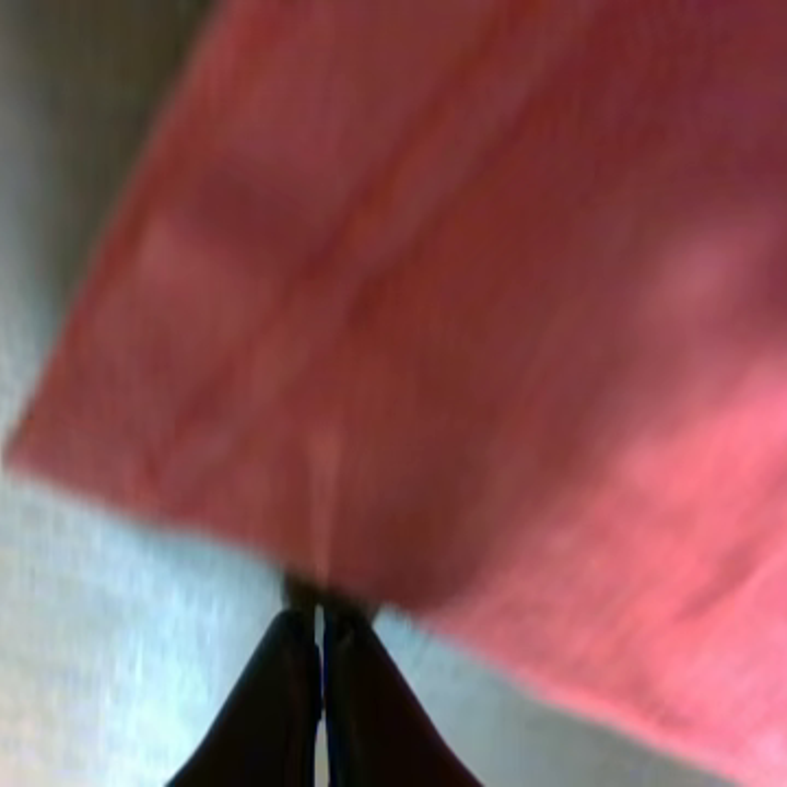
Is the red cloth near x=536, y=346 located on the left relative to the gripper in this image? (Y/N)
N.

